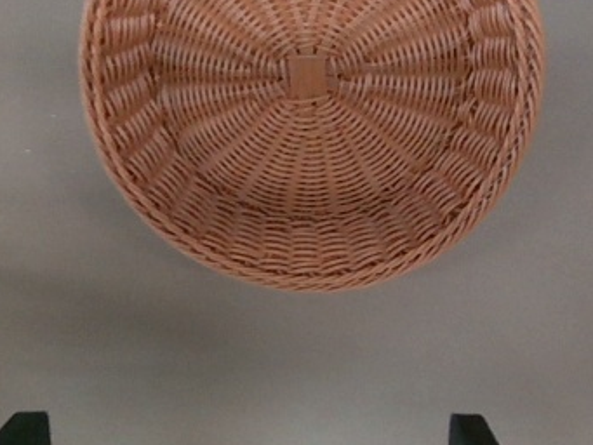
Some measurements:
The basket at (310, 59) — depth? In cm, please. Answer 'absent' if you can't see it.
45.9 cm
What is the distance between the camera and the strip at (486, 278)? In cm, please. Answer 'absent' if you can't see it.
absent
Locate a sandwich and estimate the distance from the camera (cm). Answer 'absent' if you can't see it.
absent
